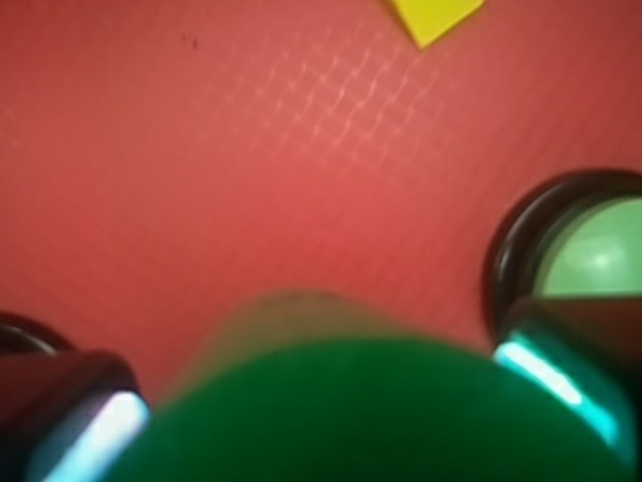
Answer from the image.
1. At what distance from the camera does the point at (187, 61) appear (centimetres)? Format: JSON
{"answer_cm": 19.9}
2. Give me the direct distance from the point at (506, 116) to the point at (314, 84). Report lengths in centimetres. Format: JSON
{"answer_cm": 7.1}
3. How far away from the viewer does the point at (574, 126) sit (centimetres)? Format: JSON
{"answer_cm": 20.7}
